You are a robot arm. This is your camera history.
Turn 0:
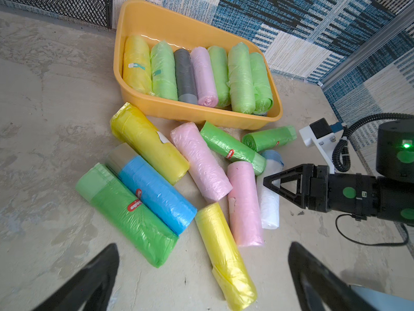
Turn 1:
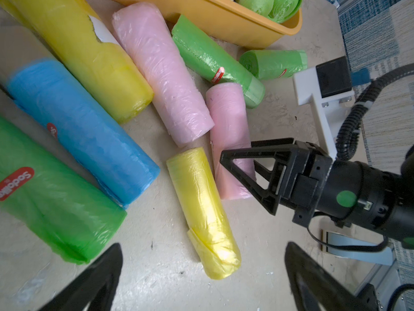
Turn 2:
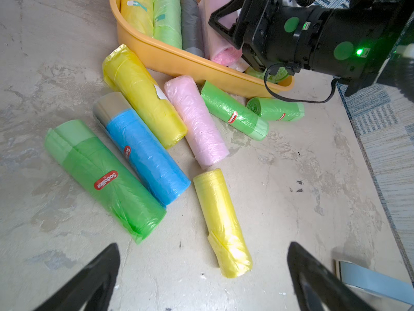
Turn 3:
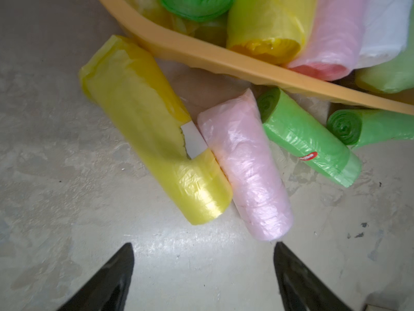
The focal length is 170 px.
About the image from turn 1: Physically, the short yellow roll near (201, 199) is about 128 millimetres in length.
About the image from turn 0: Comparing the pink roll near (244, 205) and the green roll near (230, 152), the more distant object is the green roll.
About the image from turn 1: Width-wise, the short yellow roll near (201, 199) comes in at 41 millimetres.
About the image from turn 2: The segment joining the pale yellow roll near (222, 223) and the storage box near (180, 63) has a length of 225 millimetres.
